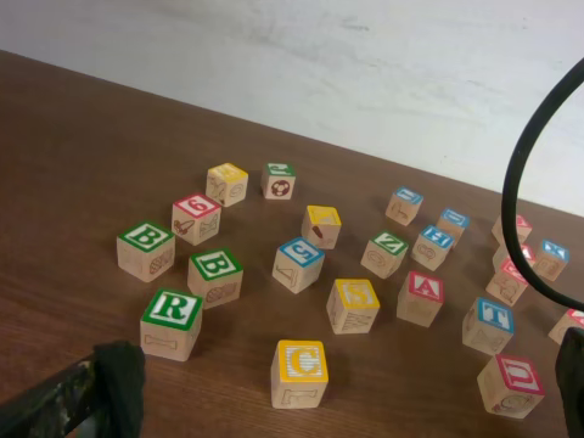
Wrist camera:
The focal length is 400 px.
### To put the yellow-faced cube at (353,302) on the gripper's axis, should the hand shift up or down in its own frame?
down

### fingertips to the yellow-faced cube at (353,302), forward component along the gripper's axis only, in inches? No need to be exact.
approx. 7 in

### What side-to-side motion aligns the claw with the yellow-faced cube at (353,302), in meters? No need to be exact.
right 0.01 m

